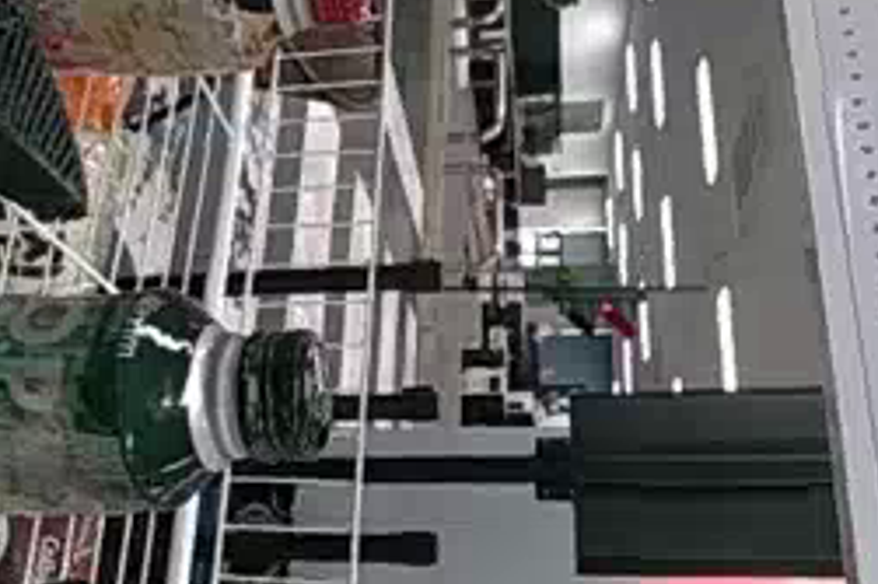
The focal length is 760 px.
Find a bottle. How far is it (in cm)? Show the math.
Position in the image: (43, 403)
Edges: (86, 297), (92, 510)
Size in pixels = √((92 - 86)² + (510 - 297)²) = 213 px
Real size ≈ 5.9 cm
Depth = focal length × real size / size in pixels = 760 × 5.9 / 213 = 21.1 cm
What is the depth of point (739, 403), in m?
1.376
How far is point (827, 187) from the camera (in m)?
0.414
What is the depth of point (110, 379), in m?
0.193
